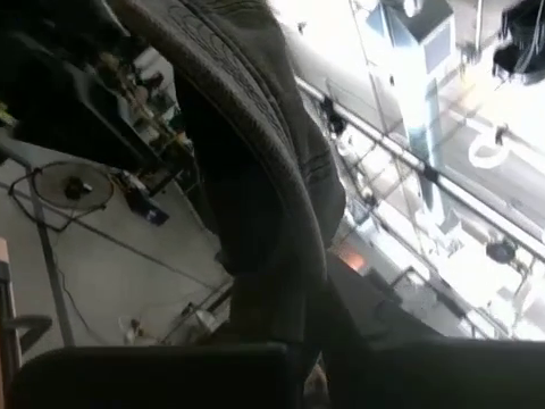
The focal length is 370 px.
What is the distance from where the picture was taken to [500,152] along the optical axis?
10.573ft

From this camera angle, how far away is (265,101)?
0.294 ft

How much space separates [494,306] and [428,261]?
80.4cm

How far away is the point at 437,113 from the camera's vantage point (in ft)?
11.209

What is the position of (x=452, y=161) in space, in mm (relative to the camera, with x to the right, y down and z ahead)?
(1824, -432, 3717)

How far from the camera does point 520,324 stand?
377.8cm

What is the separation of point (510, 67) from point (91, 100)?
2657mm

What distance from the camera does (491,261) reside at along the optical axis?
13.431 ft

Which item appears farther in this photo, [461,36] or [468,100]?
[468,100]

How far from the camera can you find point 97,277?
297.7 cm

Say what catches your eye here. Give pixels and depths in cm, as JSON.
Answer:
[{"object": "hat", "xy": [254, 149], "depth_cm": 8.2}]

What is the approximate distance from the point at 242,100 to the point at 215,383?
60 millimetres

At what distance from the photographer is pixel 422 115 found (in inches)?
133.52

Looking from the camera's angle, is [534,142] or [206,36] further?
[534,142]

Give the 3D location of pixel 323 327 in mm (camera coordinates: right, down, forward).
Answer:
(12, 28, 84)

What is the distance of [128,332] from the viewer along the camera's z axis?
9.011 feet

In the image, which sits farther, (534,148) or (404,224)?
(404,224)

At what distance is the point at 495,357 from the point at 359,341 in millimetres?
30
